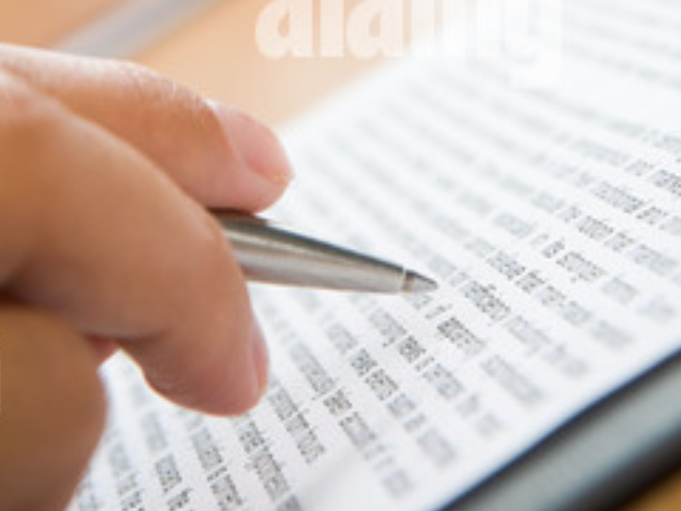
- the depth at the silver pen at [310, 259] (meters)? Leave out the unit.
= 0.269
